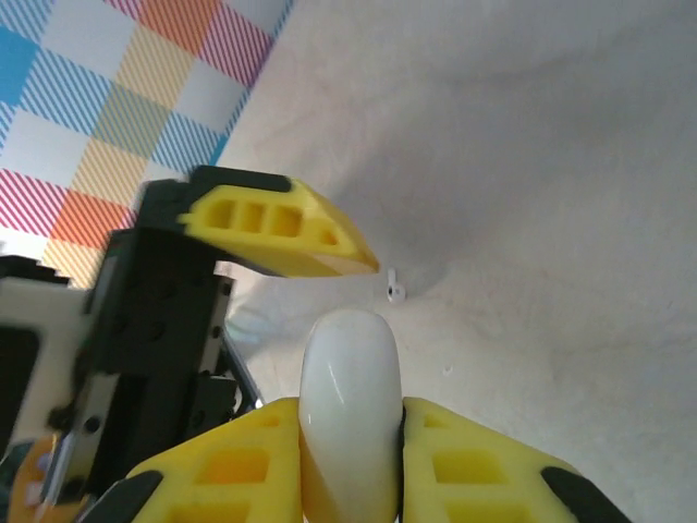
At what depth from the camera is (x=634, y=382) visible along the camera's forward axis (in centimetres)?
22.2

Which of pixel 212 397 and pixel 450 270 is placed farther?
pixel 450 270

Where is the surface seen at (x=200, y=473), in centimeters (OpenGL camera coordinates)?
(-2.3, -3.4, -6.9)

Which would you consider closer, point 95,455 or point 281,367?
point 95,455

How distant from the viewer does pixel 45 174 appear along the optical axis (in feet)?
2.02

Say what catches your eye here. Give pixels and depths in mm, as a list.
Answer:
- white charging case (349,360): 80 mm

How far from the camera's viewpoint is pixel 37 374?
5.39 inches

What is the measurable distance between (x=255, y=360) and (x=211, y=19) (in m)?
0.50

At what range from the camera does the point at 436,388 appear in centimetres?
30.4

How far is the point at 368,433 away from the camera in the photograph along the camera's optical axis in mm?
73

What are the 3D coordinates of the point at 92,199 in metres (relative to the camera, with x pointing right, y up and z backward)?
(-0.393, 0.099, -0.664)

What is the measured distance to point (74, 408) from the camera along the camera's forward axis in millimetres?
144

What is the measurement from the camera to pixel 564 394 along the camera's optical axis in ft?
0.80

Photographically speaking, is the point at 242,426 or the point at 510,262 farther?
the point at 510,262

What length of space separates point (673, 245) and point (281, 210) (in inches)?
8.34

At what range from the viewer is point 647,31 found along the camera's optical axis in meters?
0.26

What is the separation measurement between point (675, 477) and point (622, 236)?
0.12m

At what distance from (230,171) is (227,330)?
0.41 m
